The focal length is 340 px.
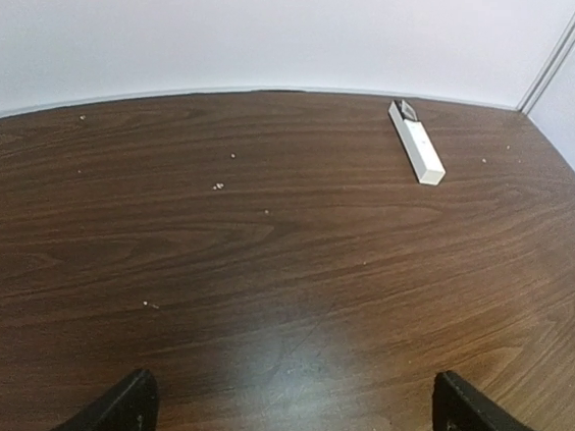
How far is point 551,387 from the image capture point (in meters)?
0.263

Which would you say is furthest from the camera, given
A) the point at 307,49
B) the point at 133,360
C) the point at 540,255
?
the point at 307,49

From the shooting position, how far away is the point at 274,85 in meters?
0.503

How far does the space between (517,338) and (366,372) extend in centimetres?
18.7

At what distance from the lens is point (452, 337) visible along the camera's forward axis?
28.5 centimetres

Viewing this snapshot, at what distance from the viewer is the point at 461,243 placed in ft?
1.187

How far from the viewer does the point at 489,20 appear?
0.490 meters

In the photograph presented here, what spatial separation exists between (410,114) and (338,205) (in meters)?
0.209

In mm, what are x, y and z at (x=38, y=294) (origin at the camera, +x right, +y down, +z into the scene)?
(-211, 67, 233)

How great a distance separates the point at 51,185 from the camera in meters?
0.301

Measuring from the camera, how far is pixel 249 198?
342 mm

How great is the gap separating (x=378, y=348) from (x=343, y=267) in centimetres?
8.2

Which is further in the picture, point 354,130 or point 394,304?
point 354,130

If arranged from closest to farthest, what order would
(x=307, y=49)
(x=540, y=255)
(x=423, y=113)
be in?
(x=540, y=255), (x=307, y=49), (x=423, y=113)

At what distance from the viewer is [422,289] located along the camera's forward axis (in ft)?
1.028

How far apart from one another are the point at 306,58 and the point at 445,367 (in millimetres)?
445

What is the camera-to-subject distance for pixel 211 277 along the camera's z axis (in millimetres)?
281

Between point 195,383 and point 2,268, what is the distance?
0.206 meters

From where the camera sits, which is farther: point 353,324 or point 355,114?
point 355,114

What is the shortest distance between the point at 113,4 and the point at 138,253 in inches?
12.08

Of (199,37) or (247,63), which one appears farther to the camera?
(247,63)

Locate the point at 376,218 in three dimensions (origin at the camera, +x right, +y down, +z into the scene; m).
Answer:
(0.095, 0.003, 0.359)

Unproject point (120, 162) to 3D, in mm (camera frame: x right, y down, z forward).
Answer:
(-180, -57, 338)
